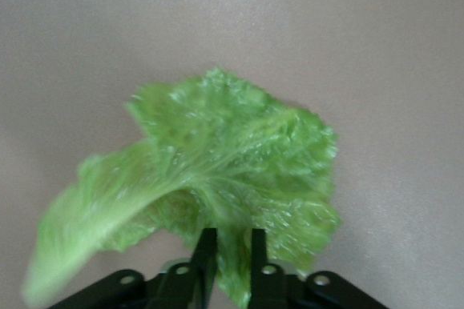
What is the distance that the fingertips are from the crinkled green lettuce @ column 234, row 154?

5.6 cm

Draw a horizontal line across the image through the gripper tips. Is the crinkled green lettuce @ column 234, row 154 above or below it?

above

